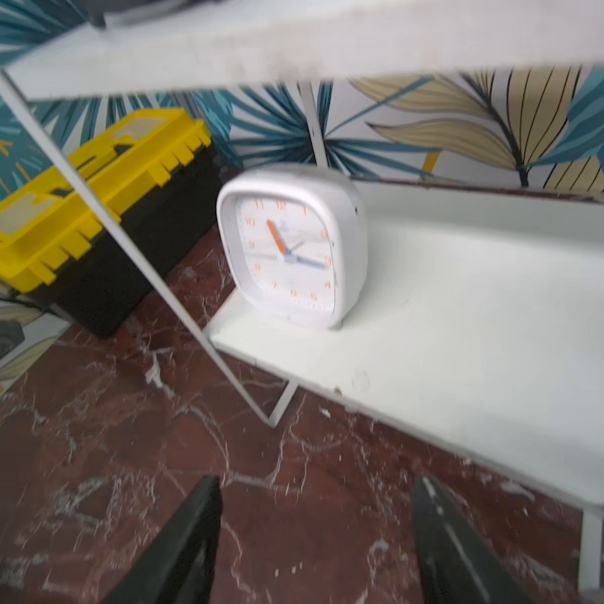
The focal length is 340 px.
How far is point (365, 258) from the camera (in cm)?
21.2
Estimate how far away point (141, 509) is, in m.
0.355
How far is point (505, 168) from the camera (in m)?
0.540
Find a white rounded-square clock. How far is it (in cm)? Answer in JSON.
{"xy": [290, 215], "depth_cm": 19.9}
